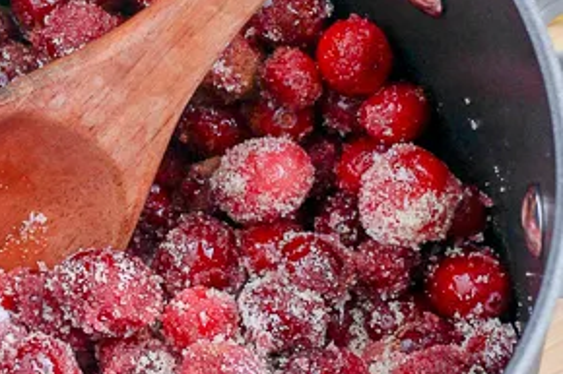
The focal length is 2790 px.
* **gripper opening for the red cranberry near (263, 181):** 0.6 inches.
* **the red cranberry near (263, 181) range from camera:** 19.9 inches.
